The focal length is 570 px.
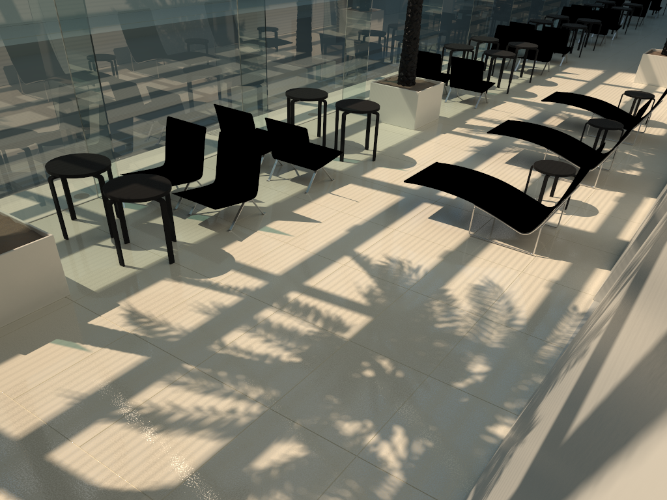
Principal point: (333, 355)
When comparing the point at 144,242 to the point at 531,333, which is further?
the point at 144,242

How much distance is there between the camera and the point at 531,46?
1318 cm

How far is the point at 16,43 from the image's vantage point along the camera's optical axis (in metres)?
5.92

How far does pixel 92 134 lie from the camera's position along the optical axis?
269 inches

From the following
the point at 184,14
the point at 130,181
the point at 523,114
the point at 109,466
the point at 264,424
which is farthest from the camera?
the point at 523,114

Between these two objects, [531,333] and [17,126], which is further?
[17,126]

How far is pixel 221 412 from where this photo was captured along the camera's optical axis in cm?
441

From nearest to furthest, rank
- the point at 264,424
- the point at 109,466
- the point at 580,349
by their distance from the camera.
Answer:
the point at 580,349
the point at 109,466
the point at 264,424

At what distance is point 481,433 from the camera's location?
4354 mm

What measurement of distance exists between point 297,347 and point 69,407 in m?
1.92

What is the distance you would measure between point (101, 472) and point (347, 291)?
301 centimetres

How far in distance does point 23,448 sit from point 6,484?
32cm

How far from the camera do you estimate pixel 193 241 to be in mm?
6586

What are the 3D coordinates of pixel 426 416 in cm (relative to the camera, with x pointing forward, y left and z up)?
(447, -73, -48)

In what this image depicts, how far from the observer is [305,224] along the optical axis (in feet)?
23.2

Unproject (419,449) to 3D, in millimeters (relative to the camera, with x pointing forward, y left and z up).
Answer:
(4193, -632, -694)

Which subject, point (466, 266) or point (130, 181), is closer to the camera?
point (130, 181)

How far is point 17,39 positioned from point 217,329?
3.83 meters

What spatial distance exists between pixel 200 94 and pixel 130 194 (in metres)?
3.26

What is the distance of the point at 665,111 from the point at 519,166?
5.54 metres

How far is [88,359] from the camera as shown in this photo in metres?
4.84

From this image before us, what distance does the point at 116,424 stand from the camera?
168 inches

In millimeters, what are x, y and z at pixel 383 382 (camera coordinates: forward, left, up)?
(4773, -419, -226)
